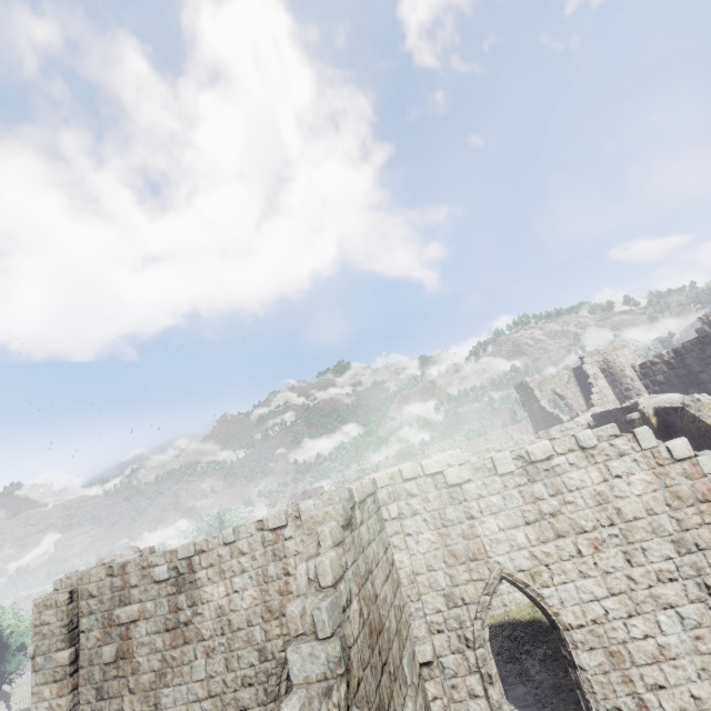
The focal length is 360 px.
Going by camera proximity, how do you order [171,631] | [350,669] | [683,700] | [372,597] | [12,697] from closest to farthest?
1. [350,669]
2. [372,597]
3. [683,700]
4. [171,631]
5. [12,697]

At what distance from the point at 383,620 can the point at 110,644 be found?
8.77 metres

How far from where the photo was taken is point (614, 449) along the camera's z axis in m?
8.28

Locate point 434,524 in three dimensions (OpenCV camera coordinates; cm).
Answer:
(196, 418, 877)

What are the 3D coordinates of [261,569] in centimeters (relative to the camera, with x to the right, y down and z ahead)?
(-254, 578, 960)

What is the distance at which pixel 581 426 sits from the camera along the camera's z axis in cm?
1684

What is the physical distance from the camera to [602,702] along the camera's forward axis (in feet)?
23.7

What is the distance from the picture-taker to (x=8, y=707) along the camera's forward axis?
4344cm

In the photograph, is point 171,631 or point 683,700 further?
point 171,631

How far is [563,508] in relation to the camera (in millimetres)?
8195

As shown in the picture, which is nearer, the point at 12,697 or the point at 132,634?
the point at 132,634

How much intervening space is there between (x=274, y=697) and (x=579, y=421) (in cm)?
1589

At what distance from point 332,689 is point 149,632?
8.60m

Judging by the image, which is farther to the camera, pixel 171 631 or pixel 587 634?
pixel 171 631

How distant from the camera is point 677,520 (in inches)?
299

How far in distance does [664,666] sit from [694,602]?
1.39 m

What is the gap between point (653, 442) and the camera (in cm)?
807

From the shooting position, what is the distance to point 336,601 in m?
5.00

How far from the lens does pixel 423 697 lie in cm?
733

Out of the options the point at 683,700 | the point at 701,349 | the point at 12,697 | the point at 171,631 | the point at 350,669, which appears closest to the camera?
the point at 350,669

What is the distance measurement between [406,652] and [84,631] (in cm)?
964

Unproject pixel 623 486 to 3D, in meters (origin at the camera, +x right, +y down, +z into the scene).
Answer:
(6.06, 2.95, 8.02)

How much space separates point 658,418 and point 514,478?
6879 millimetres
